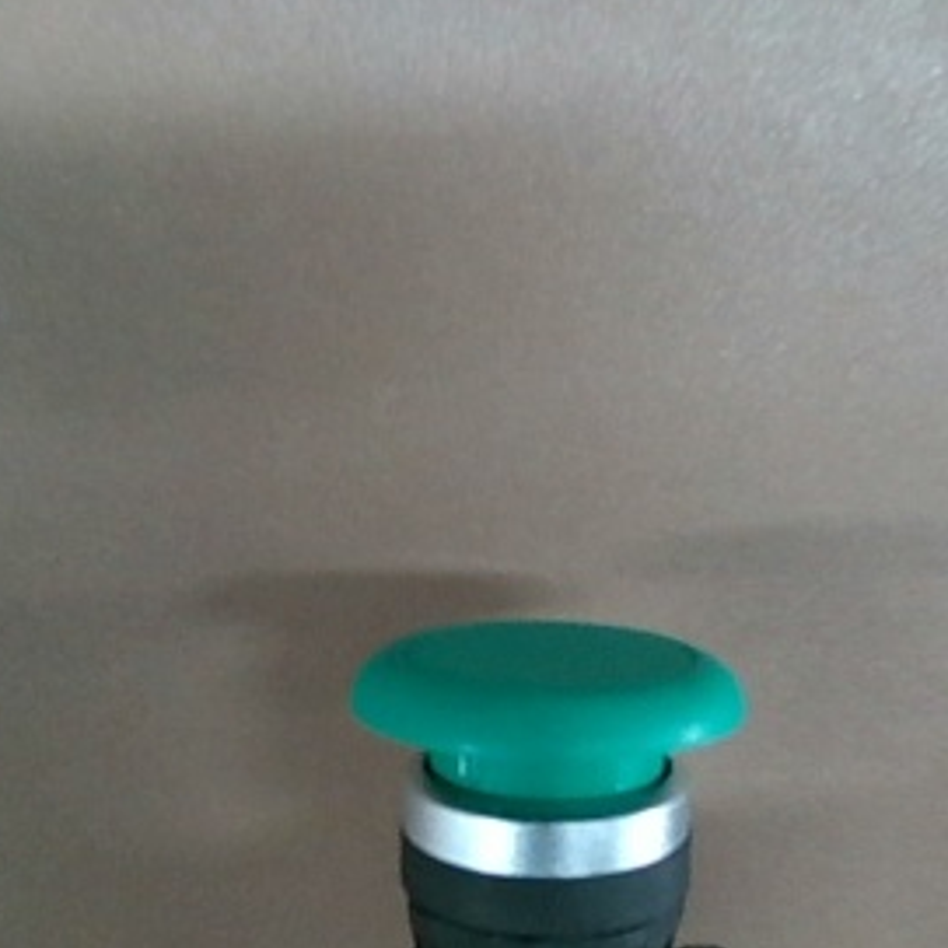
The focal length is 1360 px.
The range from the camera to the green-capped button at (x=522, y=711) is 12.6 centimeters.
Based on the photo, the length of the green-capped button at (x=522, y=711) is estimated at 3.8 centimeters.
